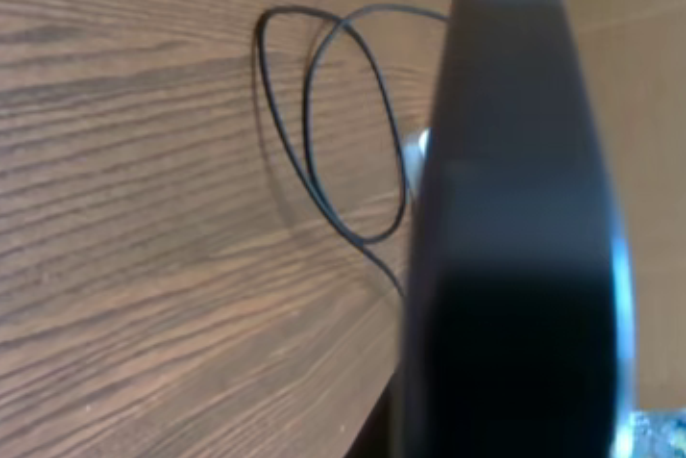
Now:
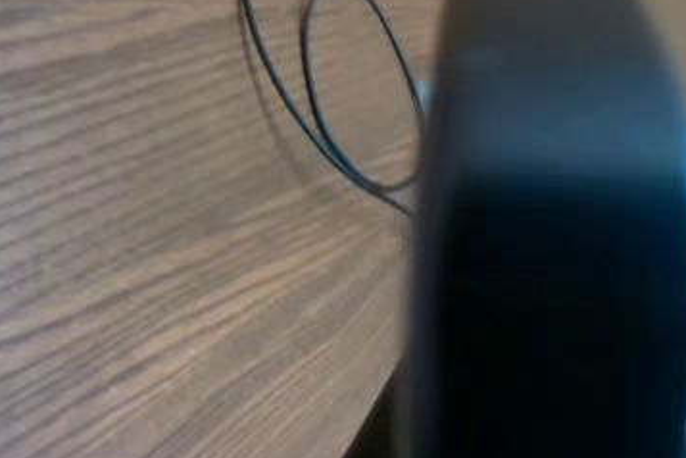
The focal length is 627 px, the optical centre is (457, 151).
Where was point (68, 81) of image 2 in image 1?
[92, 100]
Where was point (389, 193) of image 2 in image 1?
[366, 245]
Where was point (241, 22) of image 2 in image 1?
[253, 64]
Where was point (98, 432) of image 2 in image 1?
[67, 448]
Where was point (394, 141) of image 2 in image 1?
[376, 195]
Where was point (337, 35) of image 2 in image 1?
[336, 87]
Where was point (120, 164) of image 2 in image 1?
[126, 185]
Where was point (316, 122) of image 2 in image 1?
[307, 167]
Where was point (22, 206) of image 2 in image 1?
[33, 215]
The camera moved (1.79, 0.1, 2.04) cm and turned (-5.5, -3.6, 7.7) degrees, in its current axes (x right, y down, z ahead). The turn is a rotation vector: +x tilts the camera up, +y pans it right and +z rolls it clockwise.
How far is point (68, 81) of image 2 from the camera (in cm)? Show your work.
Match in image 1: (92, 100)
Lens distortion: small
Without the rotation = (92, 100) rotated by (5.5, 3.6, -7.7) degrees = (133, 88)
Parallax in x = 133 - 68 = 65 px
Pixels from centre = 133 - 457 = -324 px
Depth = (focal length * move right - pixels from centre * move ahead) / parallax = (627 * 1.79 - (-324) * 2.04) / 65 = (1122.33 - (-660.96)) / 65 = 1783.29 / 65 = 27.4 cm
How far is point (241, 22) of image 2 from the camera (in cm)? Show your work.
Match in image 1: (253, 64)
Lens distortion: small
Without the rotation = (253, 64) rotated by (5.5, 3.6, -7.7) degrees = (279, 30)
Parallax in x = 279 - 241 = 38 px
Pixels from centre = 279 - 457 = -178 px
Depth = (focal length * move right - pixels from centre * move ahead) / parallax = (627 * 1.79 - (-178) * 2.04) / 38 = (1122.33 - (-363.12)) / 38 = 1485.45 / 38 = 39.1 cm
